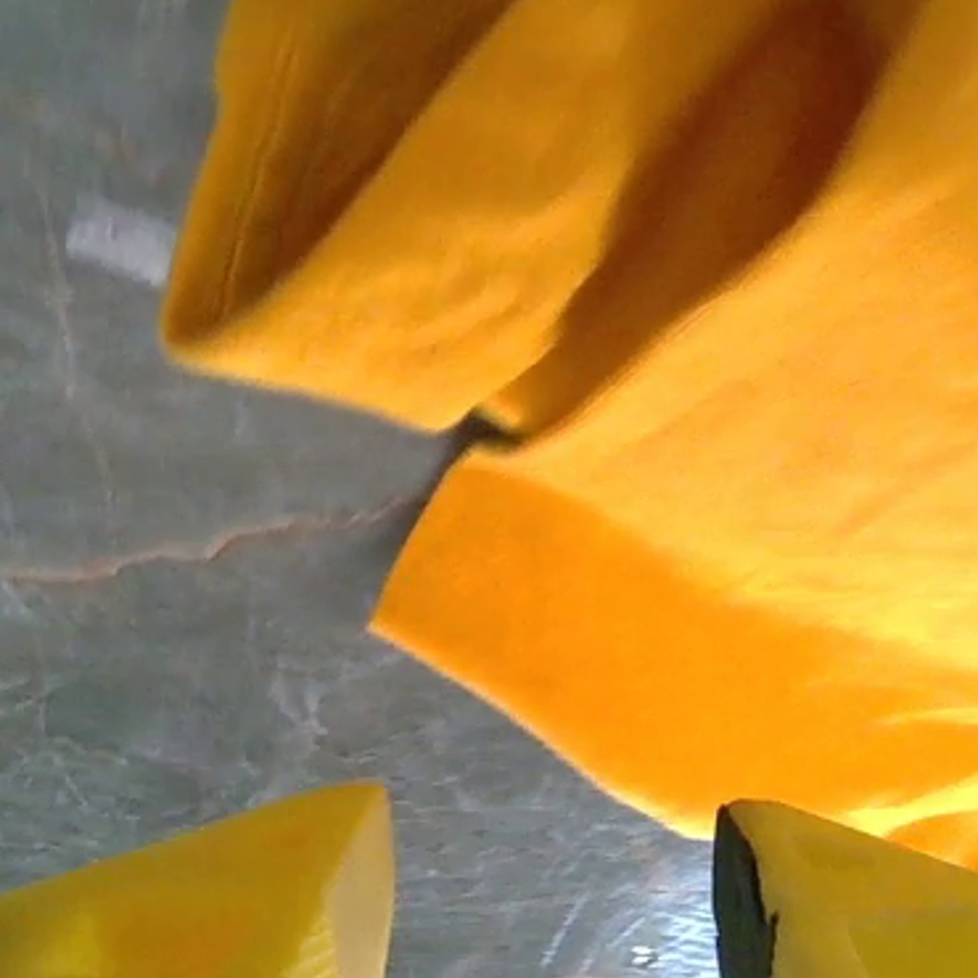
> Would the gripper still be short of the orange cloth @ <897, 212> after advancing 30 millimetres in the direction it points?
Yep.
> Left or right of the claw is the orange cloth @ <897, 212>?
Right.
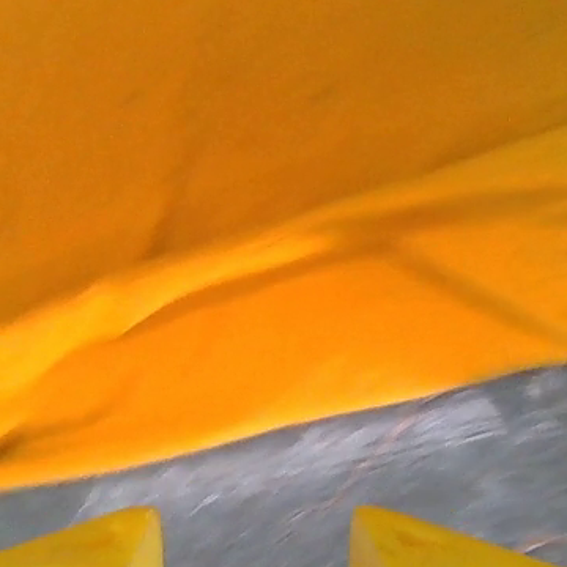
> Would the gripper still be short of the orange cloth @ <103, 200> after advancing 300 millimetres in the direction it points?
Nope.
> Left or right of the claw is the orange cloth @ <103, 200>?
Left.
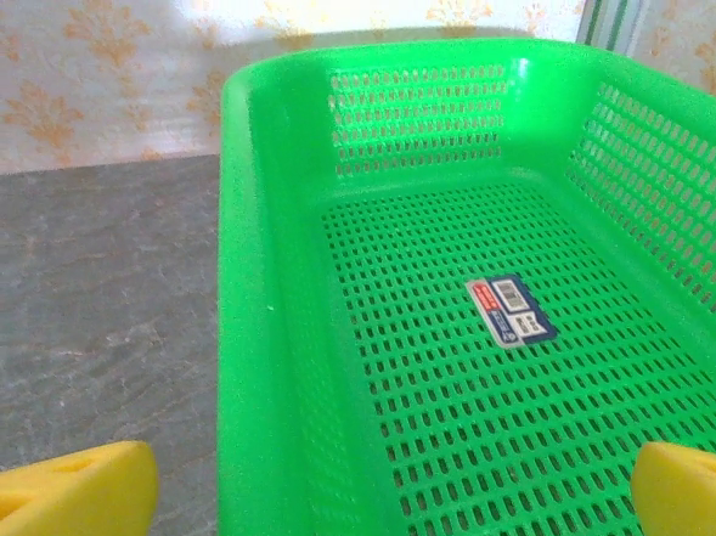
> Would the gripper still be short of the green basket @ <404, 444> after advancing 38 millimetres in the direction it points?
Yep.
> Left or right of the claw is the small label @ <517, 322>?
Right.
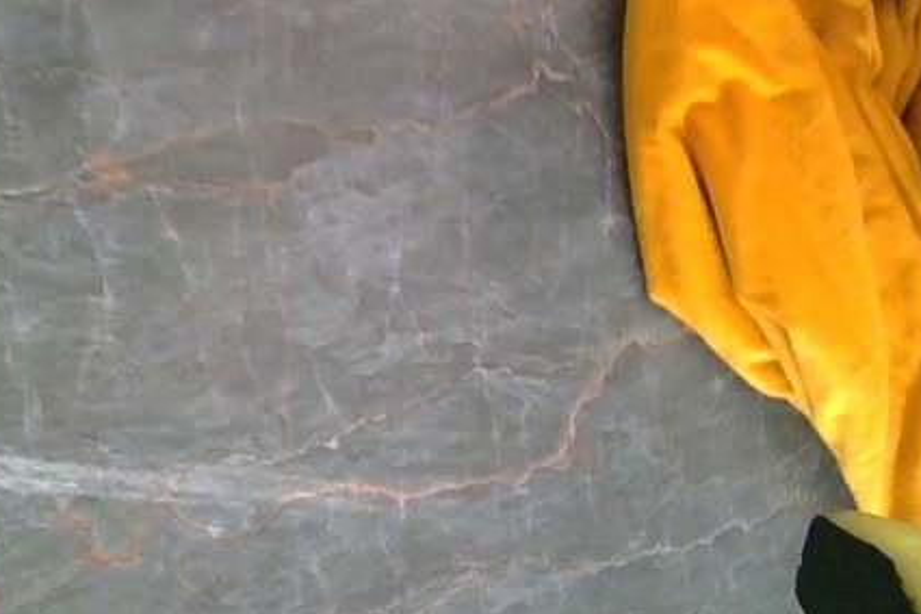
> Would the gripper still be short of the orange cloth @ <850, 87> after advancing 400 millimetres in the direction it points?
Nope.
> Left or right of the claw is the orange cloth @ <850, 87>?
Right.
